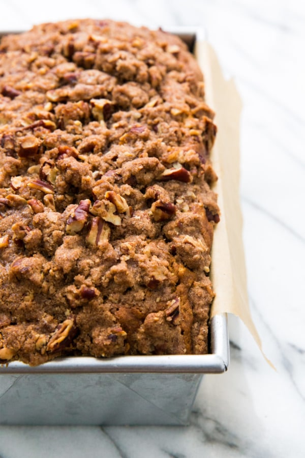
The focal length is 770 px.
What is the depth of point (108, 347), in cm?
30.3
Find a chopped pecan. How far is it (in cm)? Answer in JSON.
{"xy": [40, 124], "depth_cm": 35.4}
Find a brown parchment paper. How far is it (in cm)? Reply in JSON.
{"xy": [228, 194], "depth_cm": 38.6}
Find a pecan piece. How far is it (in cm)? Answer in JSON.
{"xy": [63, 336], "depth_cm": 30.2}
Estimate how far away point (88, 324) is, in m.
0.309
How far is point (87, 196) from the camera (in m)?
0.332
